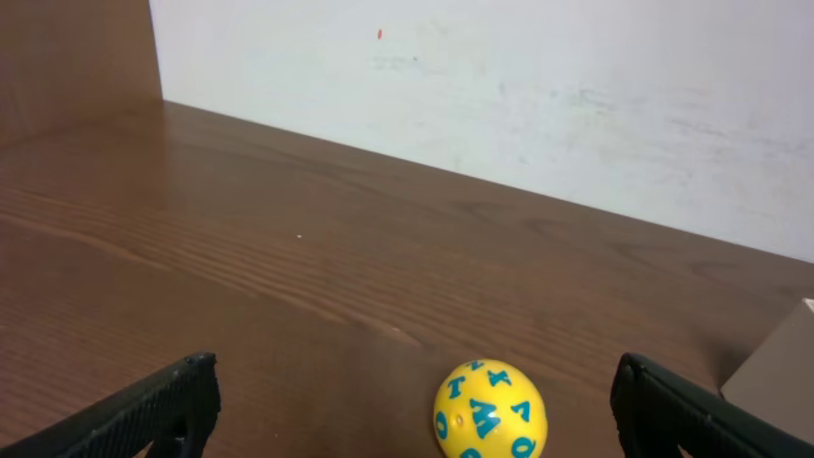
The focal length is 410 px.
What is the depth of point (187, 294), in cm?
32.4
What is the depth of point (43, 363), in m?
0.26
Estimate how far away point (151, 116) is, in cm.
60.7
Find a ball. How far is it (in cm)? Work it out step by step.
Location: (490, 411)
Opposite edges: (434, 409), (543, 409)
Apparent size = 543 - 434 = 109 px
Physical size ~ 5.9 cm
Distance from the camera = focal length * physical size / apparent size = 410 * 5.9 / 109 = 22.2 cm
